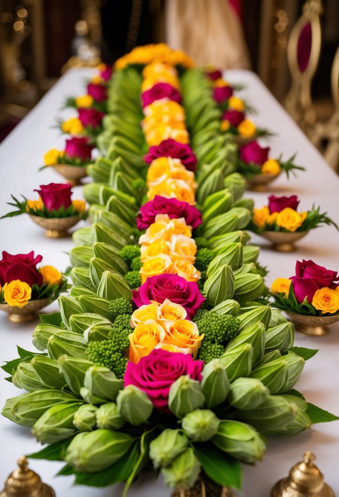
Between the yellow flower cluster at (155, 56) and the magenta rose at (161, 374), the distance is 8 ft.
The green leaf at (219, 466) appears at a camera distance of 3 ft.
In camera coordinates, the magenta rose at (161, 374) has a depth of 3 ft.
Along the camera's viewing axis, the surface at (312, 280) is 4 ft out.
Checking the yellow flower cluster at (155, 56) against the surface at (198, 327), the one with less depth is the surface at (198, 327).
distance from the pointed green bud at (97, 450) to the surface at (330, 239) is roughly 3 ft
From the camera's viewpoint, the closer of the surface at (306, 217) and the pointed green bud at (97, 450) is the pointed green bud at (97, 450).
